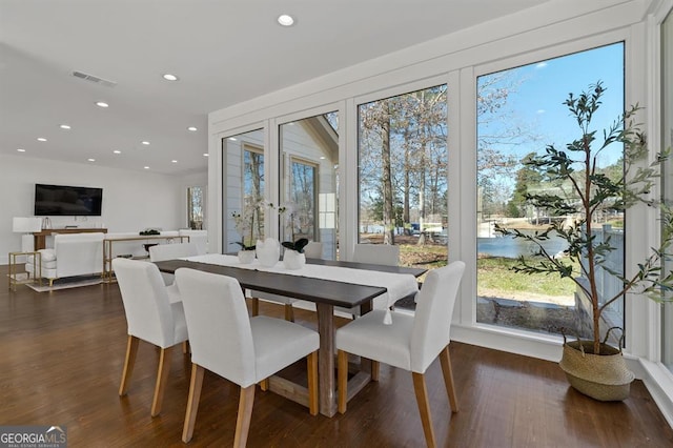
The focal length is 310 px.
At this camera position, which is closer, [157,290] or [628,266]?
[157,290]

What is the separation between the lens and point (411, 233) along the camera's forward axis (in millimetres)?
3303

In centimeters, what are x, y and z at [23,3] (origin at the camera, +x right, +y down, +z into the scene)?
(-246, -173, 240)

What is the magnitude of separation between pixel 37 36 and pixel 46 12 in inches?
20.2

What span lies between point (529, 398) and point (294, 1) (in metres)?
3.34

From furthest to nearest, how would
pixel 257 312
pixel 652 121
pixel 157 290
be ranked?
pixel 257 312 > pixel 652 121 > pixel 157 290

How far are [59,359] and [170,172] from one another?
30.7ft

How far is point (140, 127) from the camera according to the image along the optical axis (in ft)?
18.5

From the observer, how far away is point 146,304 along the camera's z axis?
1843 mm

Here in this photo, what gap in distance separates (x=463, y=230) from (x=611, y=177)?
44.9 inches

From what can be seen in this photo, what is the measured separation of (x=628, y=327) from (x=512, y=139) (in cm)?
171

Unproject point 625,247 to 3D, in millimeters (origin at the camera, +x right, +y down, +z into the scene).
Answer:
(2145, 176, 2270)

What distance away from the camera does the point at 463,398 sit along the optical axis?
6.53ft

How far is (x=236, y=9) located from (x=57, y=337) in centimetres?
351

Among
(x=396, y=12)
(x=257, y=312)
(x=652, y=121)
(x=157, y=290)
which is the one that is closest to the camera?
(x=157, y=290)

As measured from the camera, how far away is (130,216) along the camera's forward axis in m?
9.97

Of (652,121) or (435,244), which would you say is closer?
(652,121)

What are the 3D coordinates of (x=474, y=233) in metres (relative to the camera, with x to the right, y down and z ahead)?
(1.28, 0.09, 2.83)

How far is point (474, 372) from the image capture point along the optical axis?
232cm

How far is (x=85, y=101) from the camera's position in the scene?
14.4 feet

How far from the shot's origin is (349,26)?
2764 millimetres

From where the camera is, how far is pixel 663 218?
80.6 inches

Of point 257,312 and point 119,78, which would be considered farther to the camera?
point 119,78
